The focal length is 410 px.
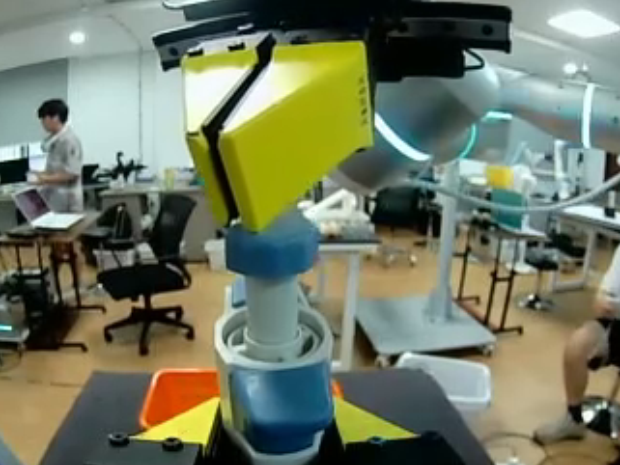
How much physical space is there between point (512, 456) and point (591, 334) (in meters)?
0.61

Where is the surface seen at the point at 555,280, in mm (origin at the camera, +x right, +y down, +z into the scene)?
(2356, 434, 3404)

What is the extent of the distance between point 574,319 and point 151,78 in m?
5.40

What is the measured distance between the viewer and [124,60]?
15.492 feet

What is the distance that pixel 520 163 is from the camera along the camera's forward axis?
211.40 inches

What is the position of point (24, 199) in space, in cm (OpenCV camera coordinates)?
(-176.7, -22.3, 210.1)

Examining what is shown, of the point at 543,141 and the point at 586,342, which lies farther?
the point at 543,141

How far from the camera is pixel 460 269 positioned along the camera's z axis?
391.7 centimetres

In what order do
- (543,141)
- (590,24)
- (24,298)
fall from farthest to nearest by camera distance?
(543,141), (590,24), (24,298)

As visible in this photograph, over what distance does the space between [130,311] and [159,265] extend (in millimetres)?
671

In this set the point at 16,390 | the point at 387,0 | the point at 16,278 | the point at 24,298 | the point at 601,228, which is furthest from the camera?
the point at 601,228

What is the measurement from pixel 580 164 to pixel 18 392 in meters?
5.83

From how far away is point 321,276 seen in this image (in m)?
3.17

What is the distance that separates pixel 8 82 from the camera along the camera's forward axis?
14.579 feet

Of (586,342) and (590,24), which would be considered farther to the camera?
(590,24)

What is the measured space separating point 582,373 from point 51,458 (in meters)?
1.87

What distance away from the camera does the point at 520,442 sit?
59.43 inches

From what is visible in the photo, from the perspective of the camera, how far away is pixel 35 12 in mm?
2825

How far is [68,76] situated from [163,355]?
4.48m

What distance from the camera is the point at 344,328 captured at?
2.06 metres

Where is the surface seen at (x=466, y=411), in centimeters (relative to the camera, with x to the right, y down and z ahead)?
(64.8, 71.4, 146.3)

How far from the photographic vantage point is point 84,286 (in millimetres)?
3087

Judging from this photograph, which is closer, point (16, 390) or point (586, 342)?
point (586, 342)
